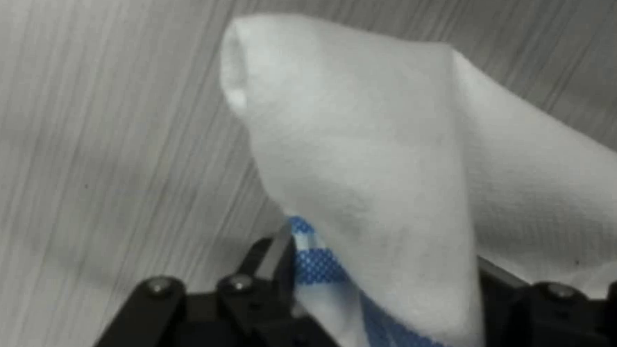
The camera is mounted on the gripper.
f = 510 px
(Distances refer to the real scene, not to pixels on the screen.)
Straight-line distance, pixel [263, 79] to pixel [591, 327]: 9.6 centimetres.
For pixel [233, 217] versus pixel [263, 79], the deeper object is pixel [233, 217].
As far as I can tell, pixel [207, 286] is 16.8 centimetres from the camera.
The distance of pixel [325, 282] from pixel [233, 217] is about 3.8 centimetres.
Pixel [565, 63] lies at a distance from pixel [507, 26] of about 2.0 centimetres.
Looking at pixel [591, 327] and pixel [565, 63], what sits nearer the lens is pixel [591, 327].
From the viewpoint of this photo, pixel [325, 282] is 14.4 centimetres away.
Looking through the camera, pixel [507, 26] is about 15.0 centimetres away.
